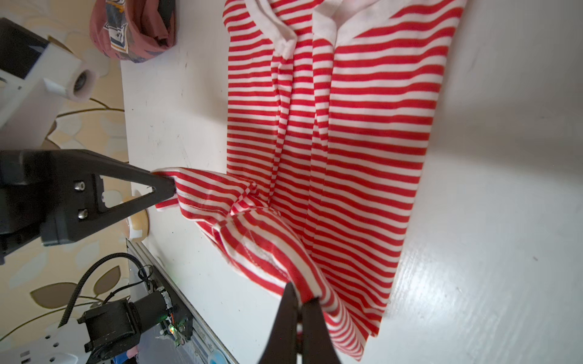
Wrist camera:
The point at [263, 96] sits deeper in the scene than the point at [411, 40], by seventy-seven millimetres.
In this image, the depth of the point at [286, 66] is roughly one hundred eighty-seven millimetres.
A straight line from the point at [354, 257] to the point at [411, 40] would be one hundred fifty-six millimetres long.
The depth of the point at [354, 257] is one hundred seventy-six millimetres.
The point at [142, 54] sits three hundred thirty-four millimetres from the camera.
